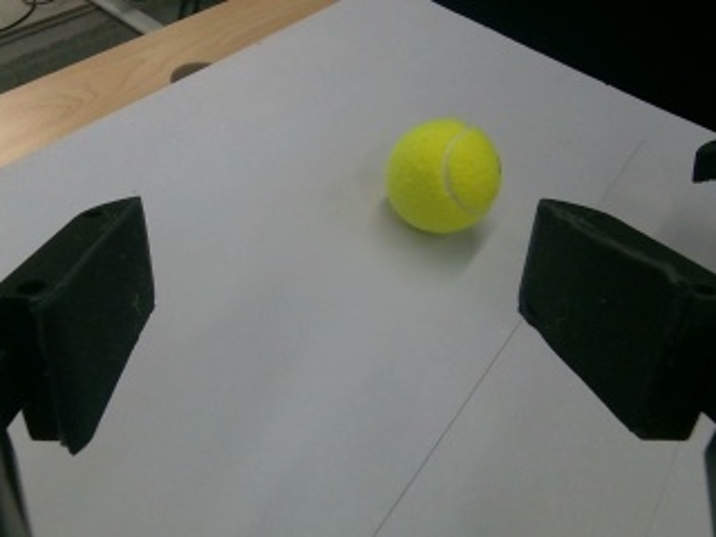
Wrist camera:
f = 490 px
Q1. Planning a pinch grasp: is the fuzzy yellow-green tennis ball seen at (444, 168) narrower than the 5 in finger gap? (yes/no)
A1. Yes.

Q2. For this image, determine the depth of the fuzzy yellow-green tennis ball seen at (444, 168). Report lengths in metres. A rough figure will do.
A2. Somewhere near 0.26 m.

